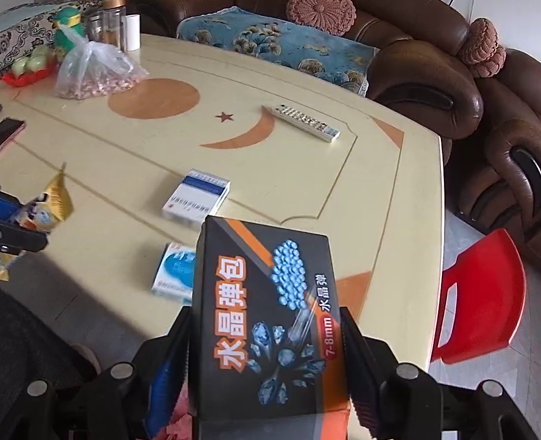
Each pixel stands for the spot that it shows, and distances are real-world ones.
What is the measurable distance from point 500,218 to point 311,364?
1.53 meters

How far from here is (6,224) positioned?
0.451 feet

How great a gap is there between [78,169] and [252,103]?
0.39 metres

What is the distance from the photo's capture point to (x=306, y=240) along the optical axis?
11.8 cm

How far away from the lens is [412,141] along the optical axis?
0.68 m

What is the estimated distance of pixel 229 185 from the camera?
0.43 metres

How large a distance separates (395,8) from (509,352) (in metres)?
1.76

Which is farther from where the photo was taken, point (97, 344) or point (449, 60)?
point (449, 60)

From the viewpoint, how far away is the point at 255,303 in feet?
0.31

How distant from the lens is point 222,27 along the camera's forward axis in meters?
1.22

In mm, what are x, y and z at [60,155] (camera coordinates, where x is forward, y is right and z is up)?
(433, -368, 119)

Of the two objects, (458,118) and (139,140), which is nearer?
(139,140)

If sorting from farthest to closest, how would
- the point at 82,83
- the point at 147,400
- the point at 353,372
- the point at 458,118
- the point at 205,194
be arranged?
the point at 458,118 > the point at 82,83 > the point at 205,194 > the point at 353,372 > the point at 147,400

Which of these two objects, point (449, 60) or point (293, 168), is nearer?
point (293, 168)

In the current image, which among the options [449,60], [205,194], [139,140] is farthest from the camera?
[449,60]

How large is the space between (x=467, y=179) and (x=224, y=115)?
3.794ft

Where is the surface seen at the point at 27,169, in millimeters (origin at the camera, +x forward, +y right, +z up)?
(399, -421, 95)

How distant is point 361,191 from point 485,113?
3.706 ft

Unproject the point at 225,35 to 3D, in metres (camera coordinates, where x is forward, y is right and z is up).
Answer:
(1.204, -0.200, 0.857)

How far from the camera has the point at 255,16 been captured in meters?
1.35

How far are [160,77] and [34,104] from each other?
1.086ft

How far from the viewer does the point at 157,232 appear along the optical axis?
37.2cm

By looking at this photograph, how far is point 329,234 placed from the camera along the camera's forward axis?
16.68 inches
